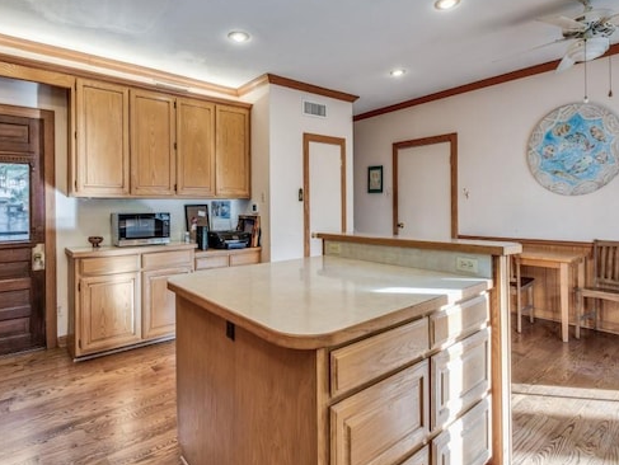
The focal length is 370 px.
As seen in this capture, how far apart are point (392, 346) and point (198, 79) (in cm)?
381

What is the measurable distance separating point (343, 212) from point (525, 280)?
7.02ft

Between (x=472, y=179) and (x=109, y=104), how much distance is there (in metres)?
4.10

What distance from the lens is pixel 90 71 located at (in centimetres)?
324

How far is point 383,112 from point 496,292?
4.36 metres

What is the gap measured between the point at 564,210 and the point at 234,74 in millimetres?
3775

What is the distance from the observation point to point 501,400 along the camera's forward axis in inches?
72.4

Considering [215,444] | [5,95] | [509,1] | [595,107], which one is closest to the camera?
[215,444]

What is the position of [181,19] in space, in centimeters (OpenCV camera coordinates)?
(-98, -163, 271)

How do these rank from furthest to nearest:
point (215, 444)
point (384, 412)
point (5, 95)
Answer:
point (5, 95), point (215, 444), point (384, 412)

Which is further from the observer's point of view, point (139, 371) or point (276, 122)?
point (276, 122)

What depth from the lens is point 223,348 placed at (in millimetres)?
1489

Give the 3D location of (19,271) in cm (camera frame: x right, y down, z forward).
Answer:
(-259, 34, 329)

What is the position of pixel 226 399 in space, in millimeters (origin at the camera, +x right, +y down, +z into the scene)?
(-320, 638, 1481)

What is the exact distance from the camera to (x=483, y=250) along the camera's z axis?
1.75 metres

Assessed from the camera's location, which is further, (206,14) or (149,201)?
(149,201)

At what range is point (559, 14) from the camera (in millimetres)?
2826

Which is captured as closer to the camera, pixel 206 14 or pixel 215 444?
pixel 215 444

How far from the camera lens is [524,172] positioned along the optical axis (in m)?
4.20

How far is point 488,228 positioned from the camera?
4550mm

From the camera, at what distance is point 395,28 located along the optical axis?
2967mm

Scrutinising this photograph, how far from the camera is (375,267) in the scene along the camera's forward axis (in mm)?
2143

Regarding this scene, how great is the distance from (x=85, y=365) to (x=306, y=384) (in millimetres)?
2810
